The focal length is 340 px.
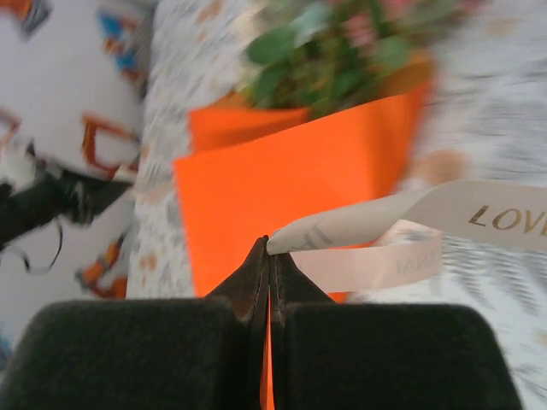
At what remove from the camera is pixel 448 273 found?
31.2cm

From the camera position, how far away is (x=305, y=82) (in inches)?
14.51

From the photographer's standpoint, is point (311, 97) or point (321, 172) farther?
point (311, 97)

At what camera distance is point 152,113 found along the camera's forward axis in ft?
2.361

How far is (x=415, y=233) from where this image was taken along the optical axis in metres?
0.333

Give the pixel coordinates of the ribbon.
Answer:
[496, 214]

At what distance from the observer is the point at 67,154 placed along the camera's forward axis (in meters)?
0.708

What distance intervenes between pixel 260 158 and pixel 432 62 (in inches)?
7.89

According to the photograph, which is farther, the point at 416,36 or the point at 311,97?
the point at 311,97

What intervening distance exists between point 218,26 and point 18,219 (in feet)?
1.391

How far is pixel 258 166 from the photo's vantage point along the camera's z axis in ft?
1.254

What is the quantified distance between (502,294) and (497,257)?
31 mm

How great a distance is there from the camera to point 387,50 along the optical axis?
1.031ft

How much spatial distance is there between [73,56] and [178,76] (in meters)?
0.241

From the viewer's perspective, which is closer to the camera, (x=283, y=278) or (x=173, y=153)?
(x=283, y=278)

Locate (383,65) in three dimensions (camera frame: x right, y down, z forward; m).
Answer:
(0.106, -0.136, 0.327)

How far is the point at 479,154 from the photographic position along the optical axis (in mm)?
299

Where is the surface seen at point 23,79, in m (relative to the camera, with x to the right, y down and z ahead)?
(-0.482, -0.238, 0.638)
